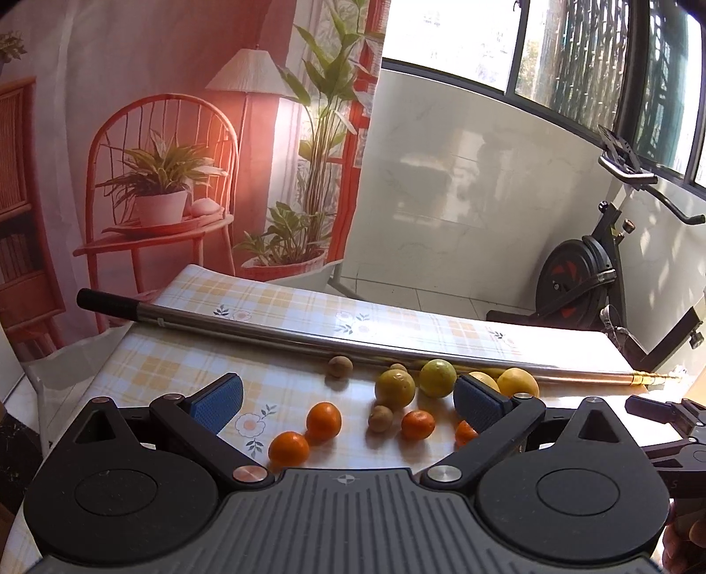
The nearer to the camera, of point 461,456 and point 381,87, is point 461,456.
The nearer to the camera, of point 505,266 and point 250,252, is point 250,252.
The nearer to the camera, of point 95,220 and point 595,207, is point 95,220.
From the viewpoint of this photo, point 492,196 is 1353mm away.
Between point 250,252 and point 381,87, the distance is 837mm.
